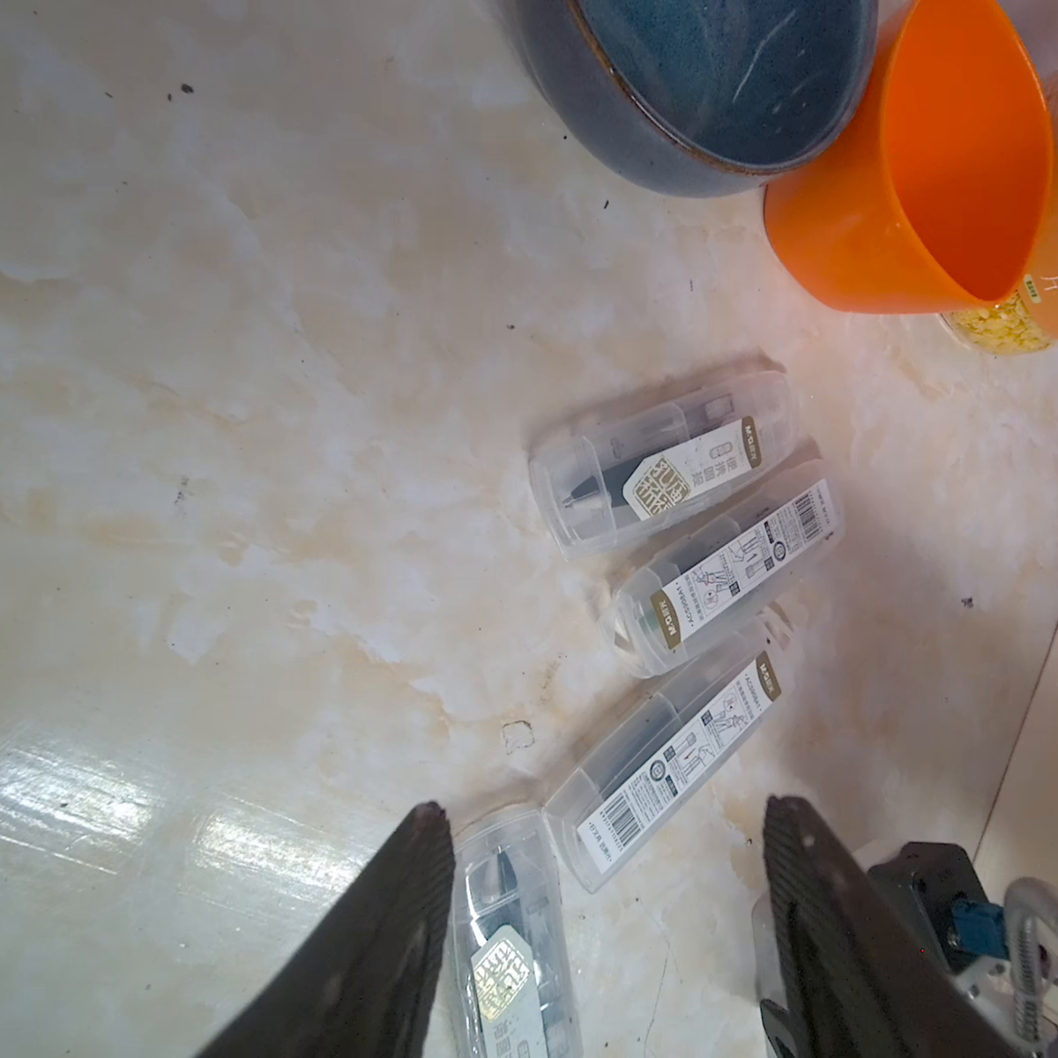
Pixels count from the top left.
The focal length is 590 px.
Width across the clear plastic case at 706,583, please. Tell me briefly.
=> roughly 4.5 centimetres
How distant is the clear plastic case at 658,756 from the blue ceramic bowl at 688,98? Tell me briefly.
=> Approximately 25.6 centimetres.
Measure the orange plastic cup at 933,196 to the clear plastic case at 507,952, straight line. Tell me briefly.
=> Close to 36.9 centimetres.
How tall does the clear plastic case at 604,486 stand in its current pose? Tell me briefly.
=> It's 1.9 centimetres tall.
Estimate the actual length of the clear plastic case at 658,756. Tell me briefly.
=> About 14.8 centimetres, I think.
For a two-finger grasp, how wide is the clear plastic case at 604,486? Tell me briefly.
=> Looks like 4.5 centimetres.
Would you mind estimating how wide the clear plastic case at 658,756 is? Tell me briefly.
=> Looks like 4.4 centimetres.
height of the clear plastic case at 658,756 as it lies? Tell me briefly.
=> It stands 1.9 centimetres high.
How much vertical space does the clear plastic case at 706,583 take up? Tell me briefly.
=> Its top is 2.0 centimetres up.
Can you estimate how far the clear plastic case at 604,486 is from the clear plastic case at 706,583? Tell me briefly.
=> The distance is about 6.1 centimetres.
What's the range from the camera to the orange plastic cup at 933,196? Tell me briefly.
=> Close to 29.6 centimetres.
